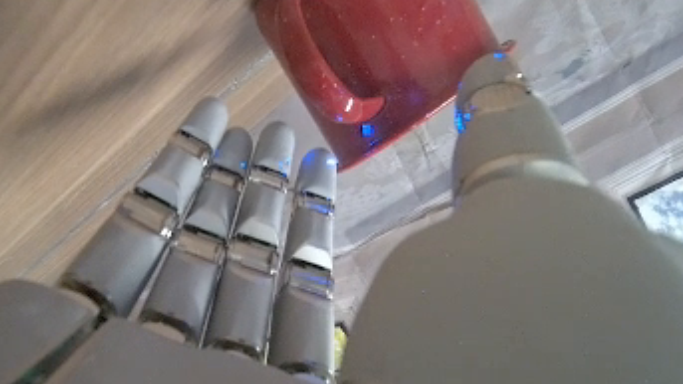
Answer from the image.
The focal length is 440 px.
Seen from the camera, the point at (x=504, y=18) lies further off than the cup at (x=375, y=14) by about 34.5 cm.
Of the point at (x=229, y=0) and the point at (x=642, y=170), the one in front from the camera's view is the point at (x=229, y=0).
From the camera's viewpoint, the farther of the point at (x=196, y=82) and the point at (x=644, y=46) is the point at (x=644, y=46).
